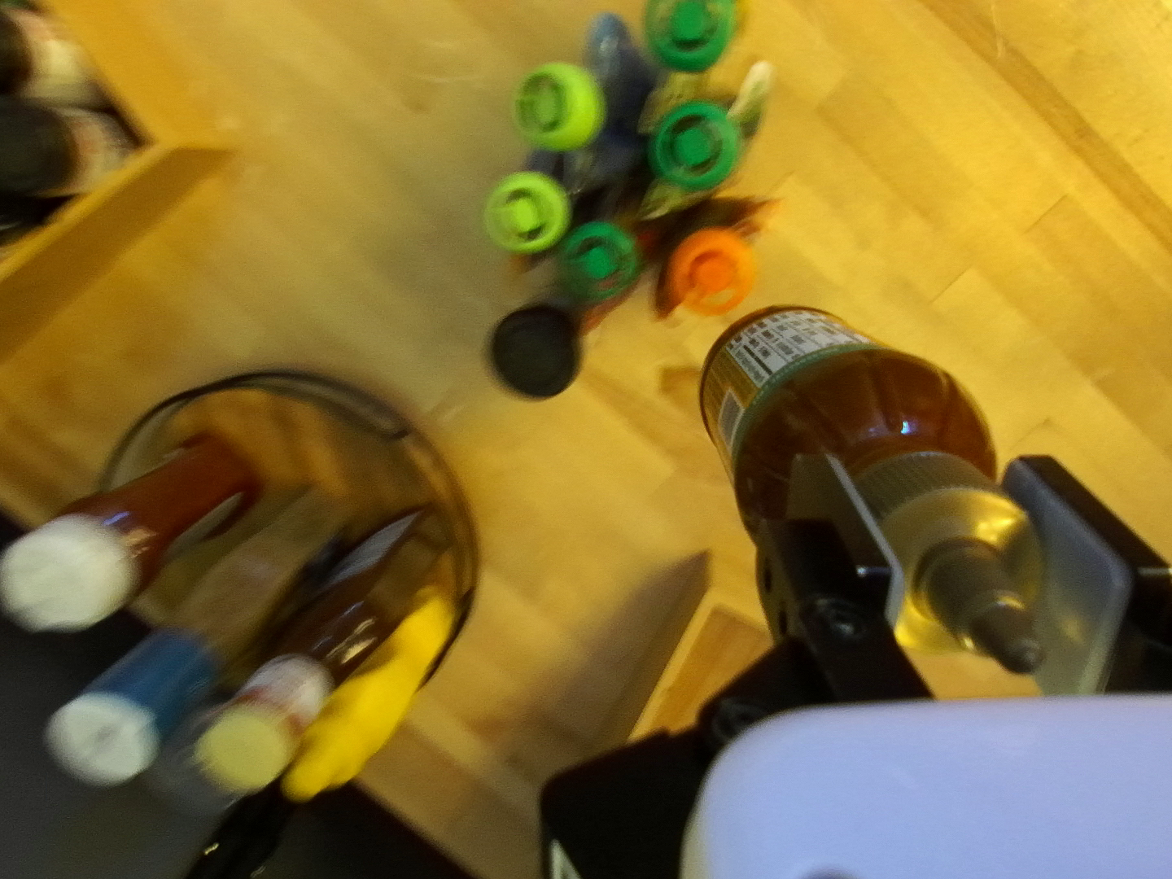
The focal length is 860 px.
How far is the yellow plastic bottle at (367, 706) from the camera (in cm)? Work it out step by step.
True span: about 14.8 cm
Opposite edges: (288, 800), (455, 605)
Apparent span = sqrt((455 - 288)^2 + (800 - 605)^2) = 257 px
Distance = focal length * true span / apparent span = 860 * 14.8 / 257 = 49.5 cm
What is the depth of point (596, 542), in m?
0.553
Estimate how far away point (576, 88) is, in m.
0.317
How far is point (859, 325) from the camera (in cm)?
48.3
